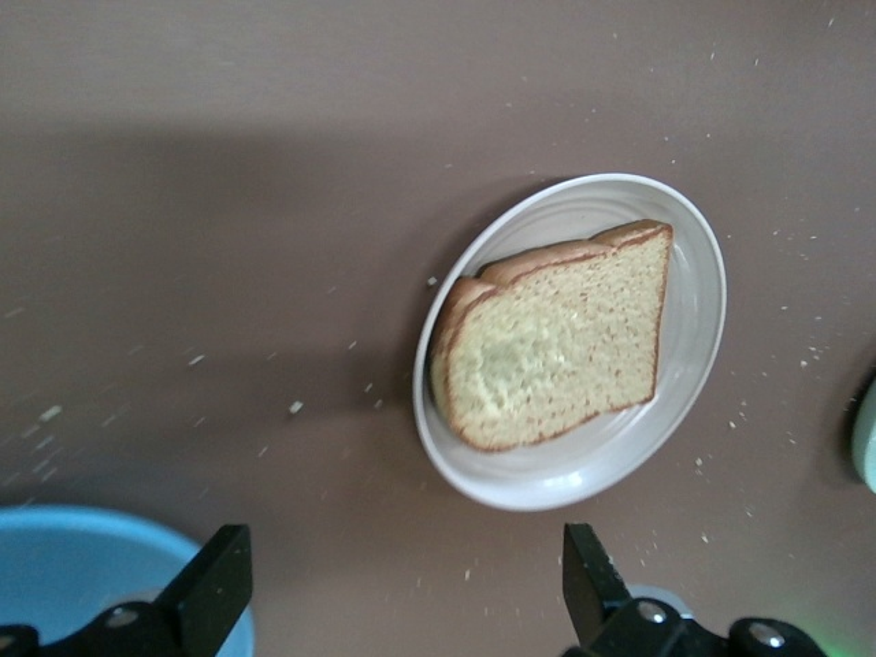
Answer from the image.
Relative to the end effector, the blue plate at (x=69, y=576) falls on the left.
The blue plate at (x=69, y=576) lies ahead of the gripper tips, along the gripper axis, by 77 mm.
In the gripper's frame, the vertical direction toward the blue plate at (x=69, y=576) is down.
